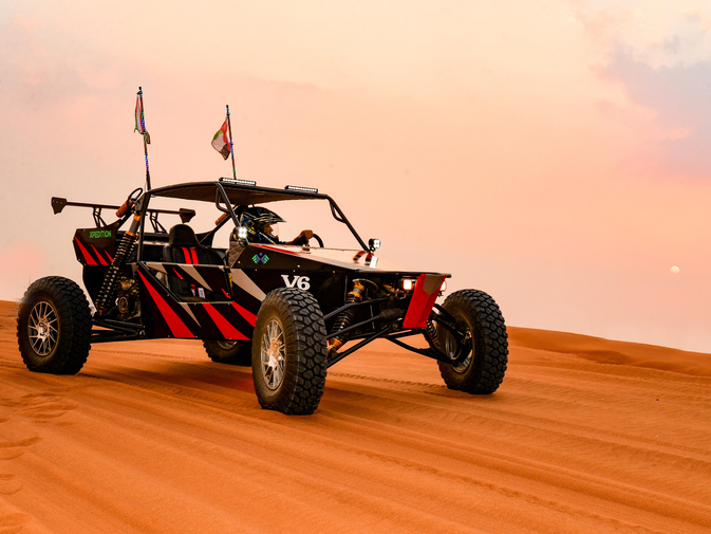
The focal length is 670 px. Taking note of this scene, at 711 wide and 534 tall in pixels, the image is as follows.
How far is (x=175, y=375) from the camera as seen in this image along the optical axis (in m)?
7.62

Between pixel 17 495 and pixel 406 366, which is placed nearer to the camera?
pixel 17 495

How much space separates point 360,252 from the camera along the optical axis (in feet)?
21.1

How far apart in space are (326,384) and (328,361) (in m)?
2.04

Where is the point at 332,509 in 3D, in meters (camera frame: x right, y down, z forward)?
(-0.11, 1.11, 3.08)

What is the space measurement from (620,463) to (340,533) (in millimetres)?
2289

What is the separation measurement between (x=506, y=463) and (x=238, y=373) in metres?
4.50

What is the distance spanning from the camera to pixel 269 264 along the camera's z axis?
18.8ft

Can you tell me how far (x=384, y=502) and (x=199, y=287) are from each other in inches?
150

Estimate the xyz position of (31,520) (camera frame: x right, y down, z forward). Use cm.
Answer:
(-136, 107, 281)

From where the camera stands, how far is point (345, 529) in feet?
9.38

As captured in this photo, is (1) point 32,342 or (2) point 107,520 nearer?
(2) point 107,520

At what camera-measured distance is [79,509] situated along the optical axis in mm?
3041

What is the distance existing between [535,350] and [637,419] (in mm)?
5884

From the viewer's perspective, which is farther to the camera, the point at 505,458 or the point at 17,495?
the point at 505,458

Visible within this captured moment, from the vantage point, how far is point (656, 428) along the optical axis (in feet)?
17.9

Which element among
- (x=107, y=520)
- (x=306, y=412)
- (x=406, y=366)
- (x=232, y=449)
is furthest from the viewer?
(x=406, y=366)

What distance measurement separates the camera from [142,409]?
17.2ft

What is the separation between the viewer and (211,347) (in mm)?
9010

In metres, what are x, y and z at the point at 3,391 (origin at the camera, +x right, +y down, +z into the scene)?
(-3.02, 1.07, 5.73)

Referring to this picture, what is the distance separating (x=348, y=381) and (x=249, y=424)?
9.38 ft

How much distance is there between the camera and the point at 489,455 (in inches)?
165

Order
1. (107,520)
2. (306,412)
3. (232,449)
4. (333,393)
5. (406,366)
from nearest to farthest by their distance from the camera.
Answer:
1. (107,520)
2. (232,449)
3. (306,412)
4. (333,393)
5. (406,366)
